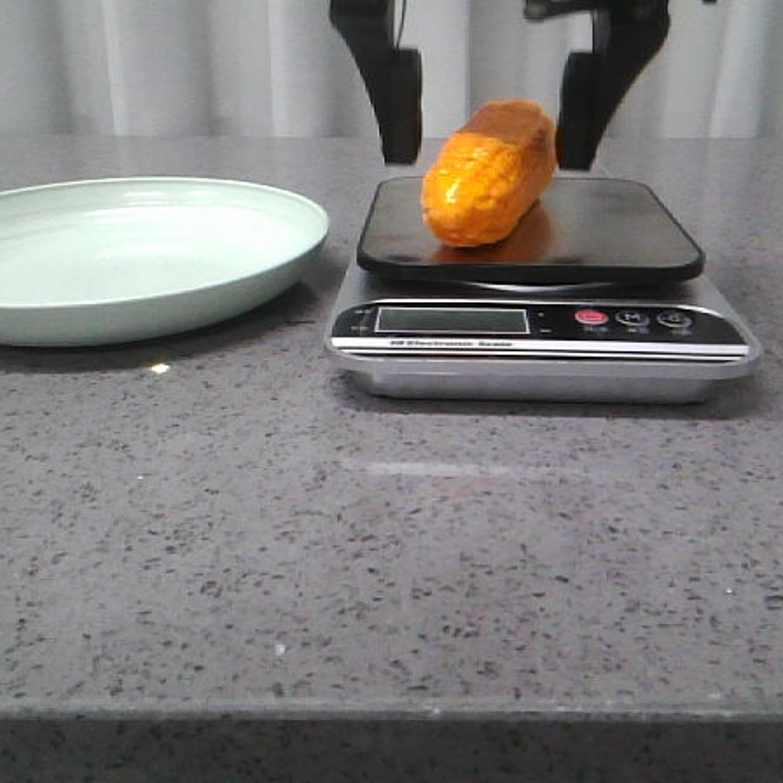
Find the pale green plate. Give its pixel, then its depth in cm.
(2, 268), 42.5 cm
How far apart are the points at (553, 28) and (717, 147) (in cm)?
18.3
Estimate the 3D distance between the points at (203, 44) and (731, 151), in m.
0.491
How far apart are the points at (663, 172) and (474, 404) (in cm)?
62.5
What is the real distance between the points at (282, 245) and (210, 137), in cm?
44.7
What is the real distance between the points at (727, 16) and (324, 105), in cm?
35.7
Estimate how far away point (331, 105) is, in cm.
79.5
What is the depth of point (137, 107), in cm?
75.8
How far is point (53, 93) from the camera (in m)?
0.800
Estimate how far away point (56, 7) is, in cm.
79.8
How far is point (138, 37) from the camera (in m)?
0.738
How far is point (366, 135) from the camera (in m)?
0.837
